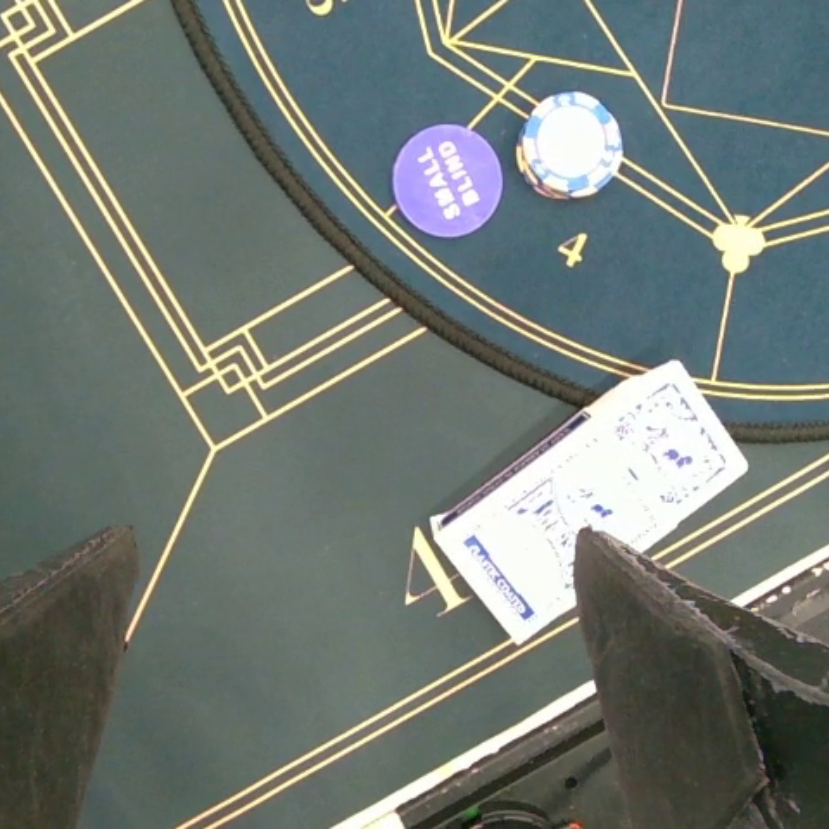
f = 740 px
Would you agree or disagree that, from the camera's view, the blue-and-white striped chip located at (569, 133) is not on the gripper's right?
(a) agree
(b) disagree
(b)

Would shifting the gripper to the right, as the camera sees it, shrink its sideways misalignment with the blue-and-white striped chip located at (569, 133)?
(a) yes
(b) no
(a)

